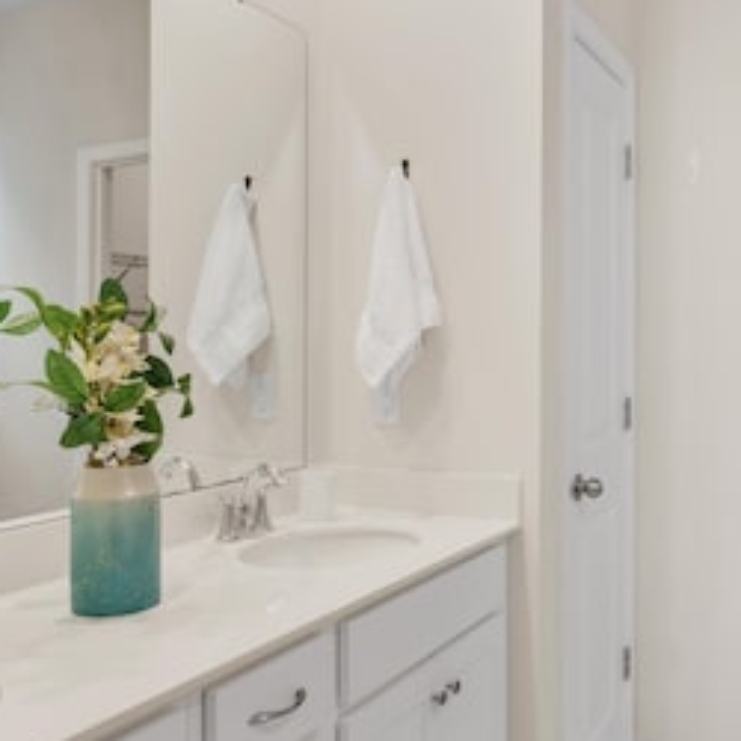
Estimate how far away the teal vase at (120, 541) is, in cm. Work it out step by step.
Edges: (115, 467), (114, 617)
Real size ~ 22.8 cm
Size in pixels = sqrt((115 - 114)**2 + (617 - 467)**2) = 150 px
Focal length ~ 890 px
Depth = focal length * real size / size in pixels = 890 * 22.8 / 150 = 135.3 cm
